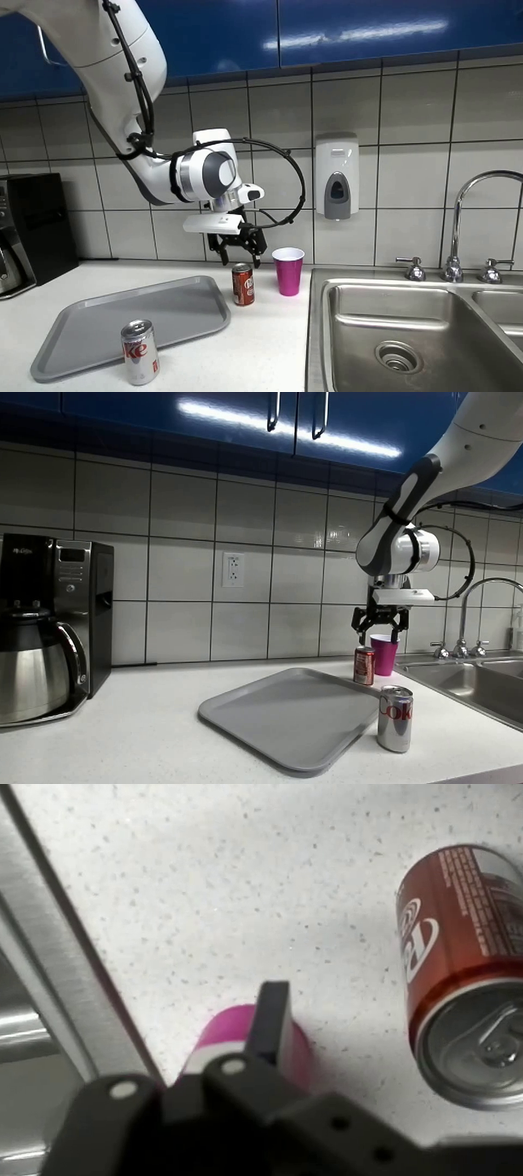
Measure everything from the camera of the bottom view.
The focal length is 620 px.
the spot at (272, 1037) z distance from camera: 13.1 cm
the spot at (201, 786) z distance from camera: 26.4 cm
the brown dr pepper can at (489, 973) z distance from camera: 17.5 cm
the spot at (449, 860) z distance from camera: 24.4 cm
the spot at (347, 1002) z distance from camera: 30.7 cm
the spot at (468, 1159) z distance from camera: 9.1 cm
